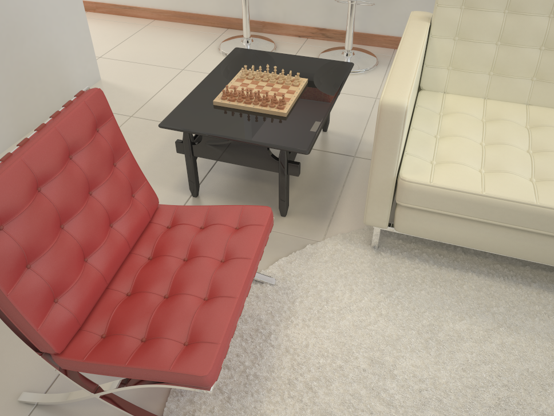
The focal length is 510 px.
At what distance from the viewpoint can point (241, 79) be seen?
2515mm

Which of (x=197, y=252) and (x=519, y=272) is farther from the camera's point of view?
(x=519, y=272)

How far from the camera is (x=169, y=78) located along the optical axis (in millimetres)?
3501

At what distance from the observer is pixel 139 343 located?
1.47 m

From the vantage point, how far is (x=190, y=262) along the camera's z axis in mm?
1675

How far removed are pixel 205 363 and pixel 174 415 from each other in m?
0.42

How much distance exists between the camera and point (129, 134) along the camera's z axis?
295 cm

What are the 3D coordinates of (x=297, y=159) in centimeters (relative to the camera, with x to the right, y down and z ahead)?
(11, -26, 274)

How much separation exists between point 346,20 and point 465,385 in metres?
2.95

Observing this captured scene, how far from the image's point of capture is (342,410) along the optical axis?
1.66m

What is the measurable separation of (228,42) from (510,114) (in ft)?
7.68

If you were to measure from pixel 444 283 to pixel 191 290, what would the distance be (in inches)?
41.7

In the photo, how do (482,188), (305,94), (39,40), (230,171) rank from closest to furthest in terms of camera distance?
(482,188)
(305,94)
(230,171)
(39,40)

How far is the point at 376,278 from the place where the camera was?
2.08 metres

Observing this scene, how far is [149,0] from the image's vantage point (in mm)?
4289

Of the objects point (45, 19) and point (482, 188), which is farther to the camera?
point (45, 19)

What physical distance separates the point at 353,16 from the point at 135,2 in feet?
6.69

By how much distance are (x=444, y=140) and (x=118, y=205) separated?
1314 millimetres

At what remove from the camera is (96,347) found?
147 centimetres

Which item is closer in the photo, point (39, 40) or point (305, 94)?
point (305, 94)

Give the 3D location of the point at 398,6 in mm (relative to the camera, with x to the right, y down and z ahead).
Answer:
(894, -1485, 3670)

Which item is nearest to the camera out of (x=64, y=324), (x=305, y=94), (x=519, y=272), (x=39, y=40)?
(x=64, y=324)

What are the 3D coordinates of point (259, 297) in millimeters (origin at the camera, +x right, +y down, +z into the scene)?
(-69, 347, 2008)
